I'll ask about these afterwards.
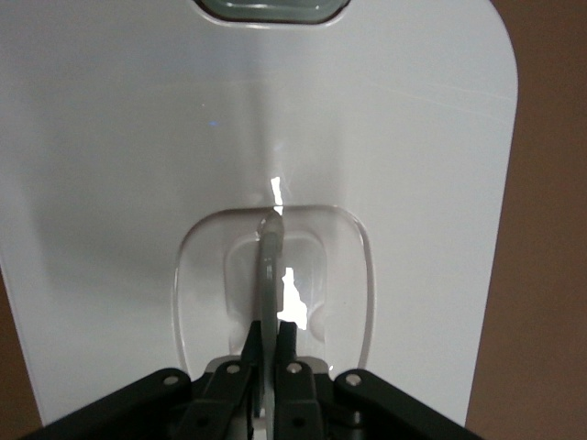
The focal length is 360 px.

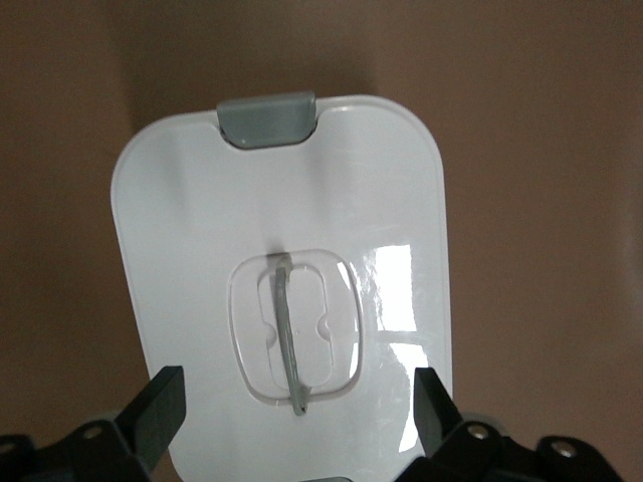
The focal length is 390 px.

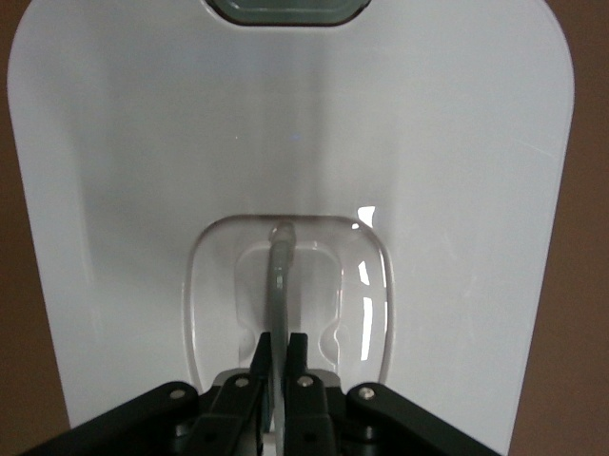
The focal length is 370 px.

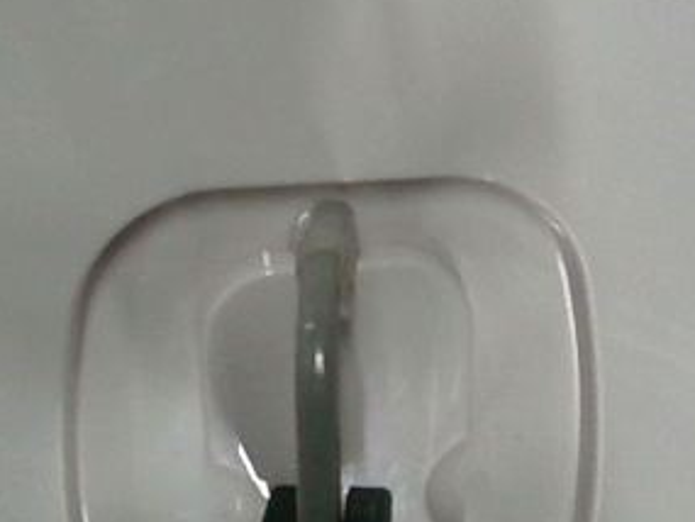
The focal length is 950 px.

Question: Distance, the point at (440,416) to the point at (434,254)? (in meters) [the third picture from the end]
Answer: 0.180m

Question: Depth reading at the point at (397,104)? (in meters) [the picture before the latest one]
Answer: 0.184m

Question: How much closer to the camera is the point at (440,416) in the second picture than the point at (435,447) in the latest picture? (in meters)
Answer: 0.197m

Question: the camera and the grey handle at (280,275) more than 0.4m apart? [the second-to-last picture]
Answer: Nope

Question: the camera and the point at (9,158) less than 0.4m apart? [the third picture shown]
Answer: Yep

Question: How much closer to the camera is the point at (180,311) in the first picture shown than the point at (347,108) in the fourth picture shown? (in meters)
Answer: 0.114m

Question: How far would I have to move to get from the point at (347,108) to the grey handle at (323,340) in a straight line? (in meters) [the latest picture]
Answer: 0.152m

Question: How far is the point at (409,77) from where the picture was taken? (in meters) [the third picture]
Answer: 0.182m

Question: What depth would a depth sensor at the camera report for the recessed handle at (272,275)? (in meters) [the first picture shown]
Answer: 0.172m

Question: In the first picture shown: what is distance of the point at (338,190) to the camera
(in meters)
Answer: 0.209m

